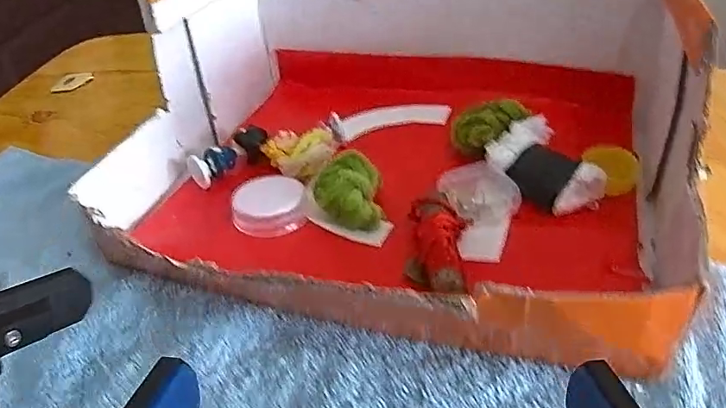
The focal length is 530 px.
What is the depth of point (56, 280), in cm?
14.8
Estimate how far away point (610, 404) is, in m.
0.089
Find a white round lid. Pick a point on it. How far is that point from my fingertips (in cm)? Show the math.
Where the fingertips would meet: at (384, 369), depth: about 12.9 cm
White round lid: at (265, 204), depth: about 26.2 cm
Ahead = object depth - fingertip depth = 26.2 - 12.9 = 13.3 cm
Right of the fingertips: about -5.8 cm
Down from the fingertips: about -4.6 cm
Distance = sqrt(ahead^2 + right^2 + down^2) = sqrt(13.3^2 + (-5.8)^2 + (-4.6)^2) = 15.2 cm
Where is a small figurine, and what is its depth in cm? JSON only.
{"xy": [221, 160], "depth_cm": 29.5}
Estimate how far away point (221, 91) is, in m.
0.336
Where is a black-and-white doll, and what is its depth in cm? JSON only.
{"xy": [545, 167], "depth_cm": 25.5}
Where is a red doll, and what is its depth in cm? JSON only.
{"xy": [441, 247], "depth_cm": 22.2}
